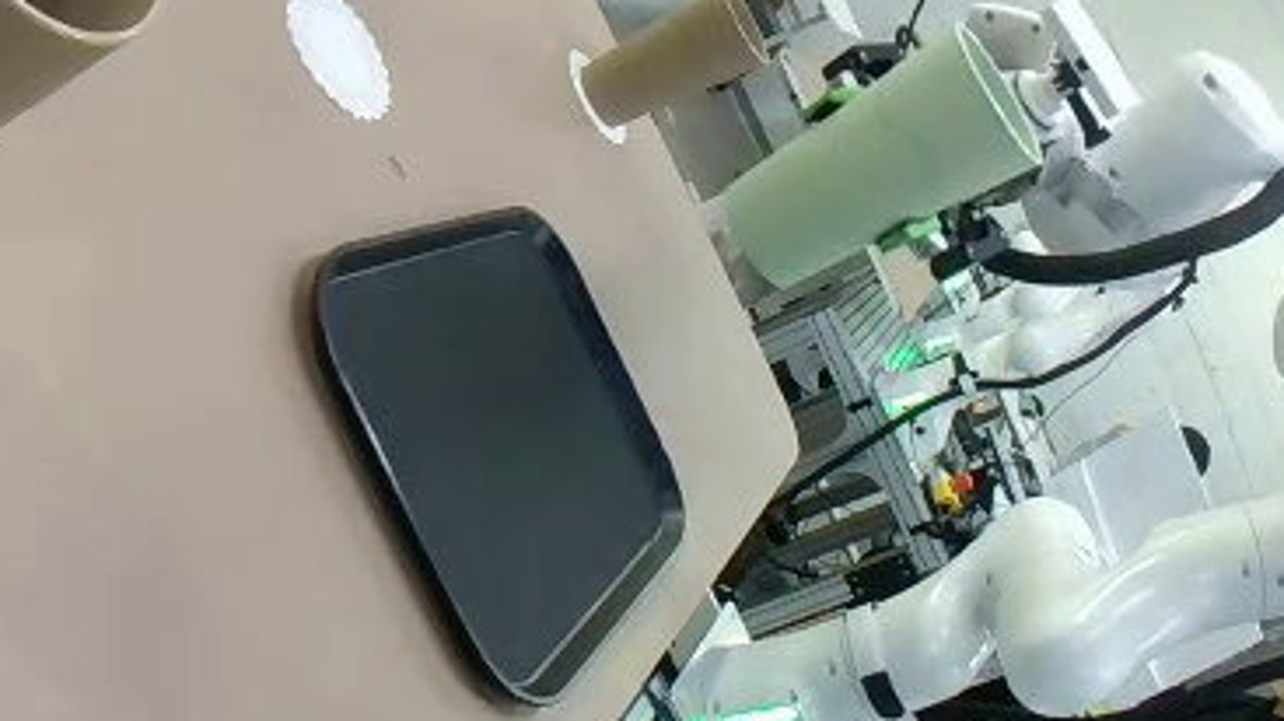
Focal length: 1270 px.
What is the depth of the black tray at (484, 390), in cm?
74.7
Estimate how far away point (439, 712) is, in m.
0.576
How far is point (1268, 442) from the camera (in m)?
4.370
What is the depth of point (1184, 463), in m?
2.642
